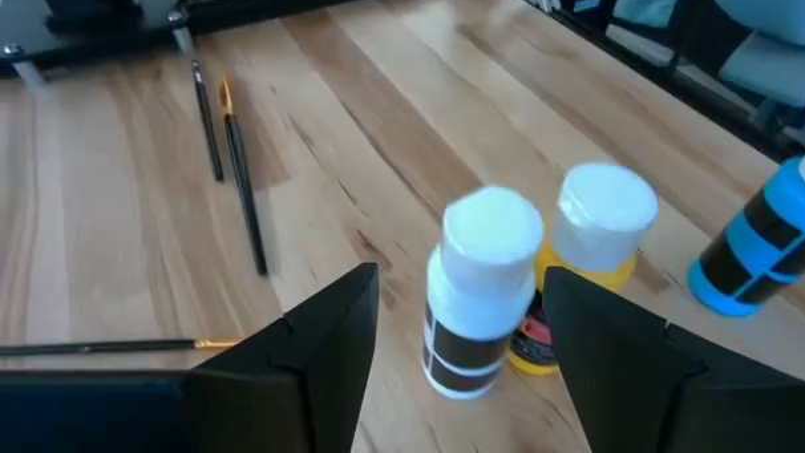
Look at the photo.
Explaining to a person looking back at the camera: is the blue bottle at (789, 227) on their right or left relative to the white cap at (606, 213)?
Left.
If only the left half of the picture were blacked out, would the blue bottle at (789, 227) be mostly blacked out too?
No.
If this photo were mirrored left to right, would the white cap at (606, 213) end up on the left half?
Yes.
